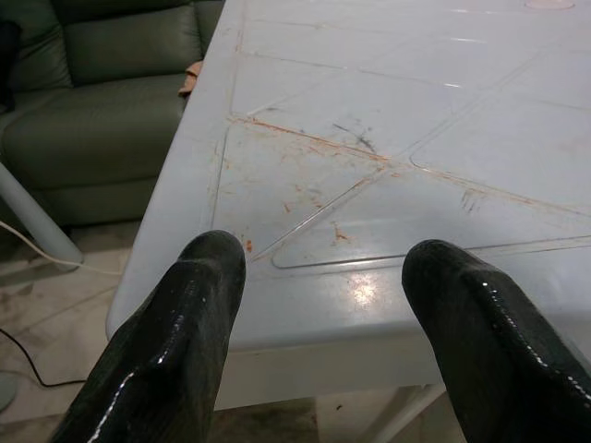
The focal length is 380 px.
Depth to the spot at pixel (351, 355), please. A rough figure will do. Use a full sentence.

The depth at the spot at pixel (351, 355) is 6 inches.

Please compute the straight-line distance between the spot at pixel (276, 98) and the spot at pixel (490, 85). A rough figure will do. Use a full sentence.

The distance separating the spot at pixel (276, 98) and the spot at pixel (490, 85) is roughly 6 inches.

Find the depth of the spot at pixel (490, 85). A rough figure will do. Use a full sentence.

The distance from the camera to the spot at pixel (490, 85) is 11 inches.

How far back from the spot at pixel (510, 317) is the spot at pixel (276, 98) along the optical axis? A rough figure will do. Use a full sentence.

The additional distance from the camera to the spot at pixel (276, 98), beyond the spot at pixel (510, 317), is 9 inches.

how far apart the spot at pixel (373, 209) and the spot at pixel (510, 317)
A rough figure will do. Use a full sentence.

A string stretched from the spot at pixel (373, 209) to the spot at pixel (510, 317) would measure 5 inches.

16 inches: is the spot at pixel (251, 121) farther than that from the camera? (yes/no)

no

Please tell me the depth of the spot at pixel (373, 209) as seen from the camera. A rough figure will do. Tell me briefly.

The spot at pixel (373, 209) sits 7 inches from the camera.

